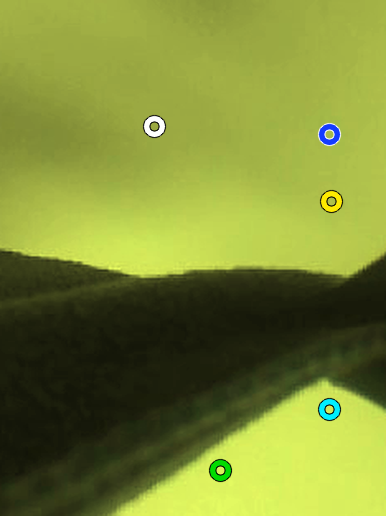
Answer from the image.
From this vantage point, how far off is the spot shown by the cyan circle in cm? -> 24.5
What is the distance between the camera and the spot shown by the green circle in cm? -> 24.3
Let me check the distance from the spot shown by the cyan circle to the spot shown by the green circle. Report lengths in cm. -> 3.1
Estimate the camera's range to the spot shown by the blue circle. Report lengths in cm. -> 24.2
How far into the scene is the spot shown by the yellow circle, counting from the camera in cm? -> 24.2
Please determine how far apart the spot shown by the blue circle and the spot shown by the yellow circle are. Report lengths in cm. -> 1.6
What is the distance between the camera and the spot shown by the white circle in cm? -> 23.9
